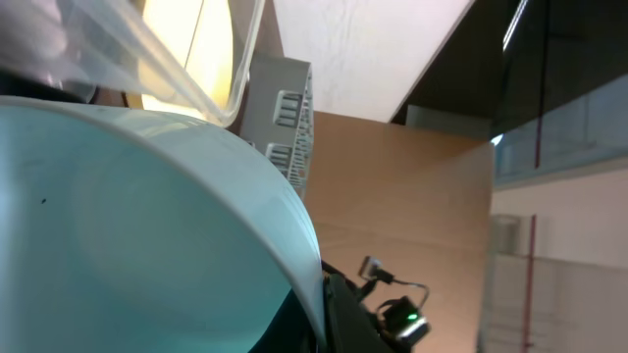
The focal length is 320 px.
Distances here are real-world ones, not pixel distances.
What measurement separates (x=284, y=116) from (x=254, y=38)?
0.344m

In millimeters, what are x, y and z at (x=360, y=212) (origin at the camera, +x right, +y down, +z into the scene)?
(160, 126, 1156)

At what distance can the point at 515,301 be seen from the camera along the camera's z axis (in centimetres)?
321.2

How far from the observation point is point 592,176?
2.468 meters

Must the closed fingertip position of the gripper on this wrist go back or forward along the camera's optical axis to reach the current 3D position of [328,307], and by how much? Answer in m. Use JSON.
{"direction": "back", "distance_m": 0.022}

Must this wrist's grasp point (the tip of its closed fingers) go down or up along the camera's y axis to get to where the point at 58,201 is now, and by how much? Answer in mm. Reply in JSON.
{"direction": "up", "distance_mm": 26}

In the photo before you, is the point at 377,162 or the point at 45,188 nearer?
the point at 45,188

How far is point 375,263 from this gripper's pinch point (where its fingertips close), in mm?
515

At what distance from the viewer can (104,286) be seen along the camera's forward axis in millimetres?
124

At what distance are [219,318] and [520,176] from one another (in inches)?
140.77

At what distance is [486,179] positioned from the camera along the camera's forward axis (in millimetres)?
1195

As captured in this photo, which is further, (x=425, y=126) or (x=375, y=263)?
(x=425, y=126)

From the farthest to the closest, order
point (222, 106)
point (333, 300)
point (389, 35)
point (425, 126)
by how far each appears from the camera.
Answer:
point (425, 126) > point (389, 35) > point (222, 106) > point (333, 300)

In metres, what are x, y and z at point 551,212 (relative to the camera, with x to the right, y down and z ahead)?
(2.104, 0.312, 2.817)

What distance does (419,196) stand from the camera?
3.849 ft

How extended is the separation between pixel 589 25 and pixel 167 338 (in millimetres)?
2725

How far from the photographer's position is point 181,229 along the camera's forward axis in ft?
0.394

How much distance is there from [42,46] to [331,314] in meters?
0.175

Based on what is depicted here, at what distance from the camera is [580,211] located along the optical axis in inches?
101.53

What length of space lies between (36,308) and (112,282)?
0.023m

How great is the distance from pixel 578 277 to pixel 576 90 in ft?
5.297

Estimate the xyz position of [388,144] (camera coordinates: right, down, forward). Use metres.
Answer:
(0.268, -0.123, 1.195)

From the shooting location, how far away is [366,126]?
3.945 feet

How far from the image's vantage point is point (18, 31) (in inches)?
5.21

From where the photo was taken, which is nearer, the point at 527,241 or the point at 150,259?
the point at 150,259

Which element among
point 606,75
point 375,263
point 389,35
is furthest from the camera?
point 606,75

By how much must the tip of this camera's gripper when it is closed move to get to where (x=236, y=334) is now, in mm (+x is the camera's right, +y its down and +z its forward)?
(-33, 34, 41)
